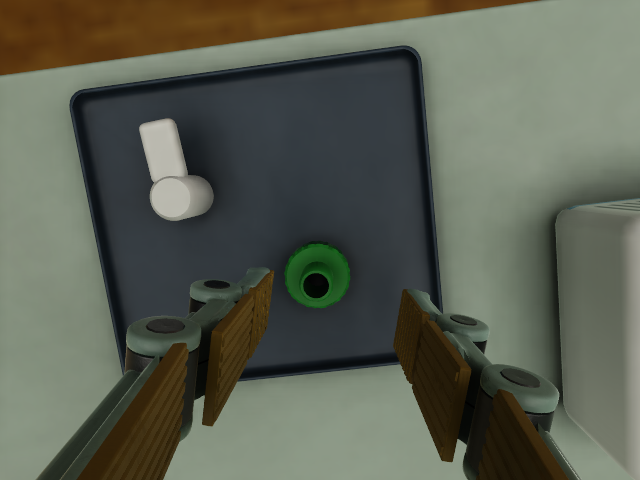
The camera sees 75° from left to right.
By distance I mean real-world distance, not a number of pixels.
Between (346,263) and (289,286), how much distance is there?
43 millimetres

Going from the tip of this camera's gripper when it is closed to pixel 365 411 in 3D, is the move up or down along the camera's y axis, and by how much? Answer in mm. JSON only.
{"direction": "down", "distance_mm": 94}

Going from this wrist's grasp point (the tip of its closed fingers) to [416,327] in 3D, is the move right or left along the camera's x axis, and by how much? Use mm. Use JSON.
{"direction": "right", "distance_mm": 35}

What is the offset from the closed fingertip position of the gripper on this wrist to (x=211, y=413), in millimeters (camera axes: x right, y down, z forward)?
(-41, 15, -65)

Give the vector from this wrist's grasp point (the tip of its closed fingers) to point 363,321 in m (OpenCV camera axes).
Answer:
(0.026, 0.021, 0.112)

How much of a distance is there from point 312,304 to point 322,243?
0.141ft

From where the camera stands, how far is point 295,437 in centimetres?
32.7

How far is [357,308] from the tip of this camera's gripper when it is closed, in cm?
11.4

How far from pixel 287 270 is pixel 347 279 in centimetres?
4.2

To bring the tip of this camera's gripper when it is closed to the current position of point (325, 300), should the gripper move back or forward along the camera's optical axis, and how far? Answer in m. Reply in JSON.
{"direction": "forward", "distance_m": 0.092}

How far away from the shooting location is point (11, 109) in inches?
11.68

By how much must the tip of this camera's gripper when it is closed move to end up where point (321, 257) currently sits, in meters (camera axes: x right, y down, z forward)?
(-0.006, -0.028, 0.088)

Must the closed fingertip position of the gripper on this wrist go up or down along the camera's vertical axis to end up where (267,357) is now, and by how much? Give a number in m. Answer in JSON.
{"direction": "down", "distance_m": 0.049}

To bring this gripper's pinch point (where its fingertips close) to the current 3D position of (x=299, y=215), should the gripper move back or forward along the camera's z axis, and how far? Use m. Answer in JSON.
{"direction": "forward", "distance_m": 0.103}

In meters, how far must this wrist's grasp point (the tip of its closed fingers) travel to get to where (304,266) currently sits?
0.093

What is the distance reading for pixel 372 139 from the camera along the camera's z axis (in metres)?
0.290

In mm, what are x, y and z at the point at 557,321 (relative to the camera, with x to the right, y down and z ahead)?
(177, 61, 309)

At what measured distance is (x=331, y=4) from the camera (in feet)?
3.378

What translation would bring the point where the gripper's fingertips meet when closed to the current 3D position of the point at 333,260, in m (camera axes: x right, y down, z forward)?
(0.003, -0.026, 0.088)

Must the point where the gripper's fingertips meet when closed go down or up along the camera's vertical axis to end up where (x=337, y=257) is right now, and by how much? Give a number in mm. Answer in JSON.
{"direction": "up", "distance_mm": 28}
